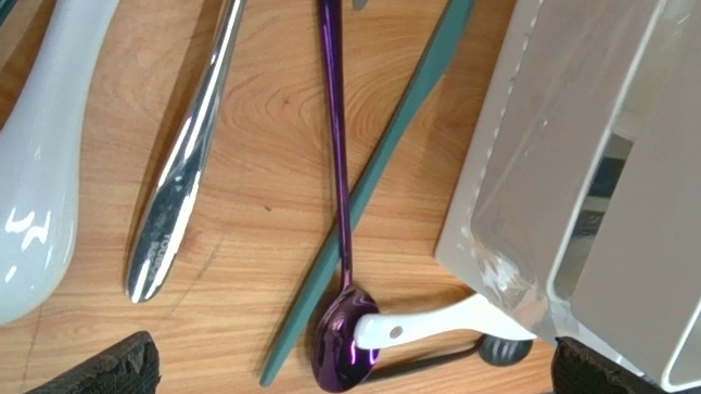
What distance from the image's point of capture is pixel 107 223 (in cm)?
22.3

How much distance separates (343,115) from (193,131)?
58 mm

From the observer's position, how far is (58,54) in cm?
18.5

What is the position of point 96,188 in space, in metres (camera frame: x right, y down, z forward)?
(-0.077, -0.002, 0.215)

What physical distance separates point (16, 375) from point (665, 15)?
0.227 metres

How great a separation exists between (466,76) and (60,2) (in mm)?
163

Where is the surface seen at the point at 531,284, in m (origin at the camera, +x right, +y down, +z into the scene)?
(0.064, 0.031, 0.246)

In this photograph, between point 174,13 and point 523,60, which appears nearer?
point 174,13

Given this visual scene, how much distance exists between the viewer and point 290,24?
233mm

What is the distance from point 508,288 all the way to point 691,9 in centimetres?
12.5

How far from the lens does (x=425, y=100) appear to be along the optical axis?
286 millimetres

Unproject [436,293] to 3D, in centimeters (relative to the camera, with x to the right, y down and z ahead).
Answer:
(4.3, 4.8, 34.8)

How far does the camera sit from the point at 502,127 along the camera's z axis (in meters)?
0.252

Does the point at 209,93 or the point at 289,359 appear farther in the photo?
the point at 289,359

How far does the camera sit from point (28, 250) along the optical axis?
0.630ft

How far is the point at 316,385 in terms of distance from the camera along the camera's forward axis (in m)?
0.322

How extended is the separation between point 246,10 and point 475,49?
0.107 meters

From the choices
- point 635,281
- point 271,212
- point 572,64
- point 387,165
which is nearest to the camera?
point 635,281

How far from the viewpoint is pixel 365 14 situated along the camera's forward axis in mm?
250

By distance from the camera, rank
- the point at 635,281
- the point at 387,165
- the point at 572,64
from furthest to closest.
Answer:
the point at 387,165 > the point at 572,64 > the point at 635,281

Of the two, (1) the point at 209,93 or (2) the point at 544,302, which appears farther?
(2) the point at 544,302

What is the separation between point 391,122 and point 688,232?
12.3cm

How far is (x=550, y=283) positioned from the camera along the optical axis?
23.4 centimetres
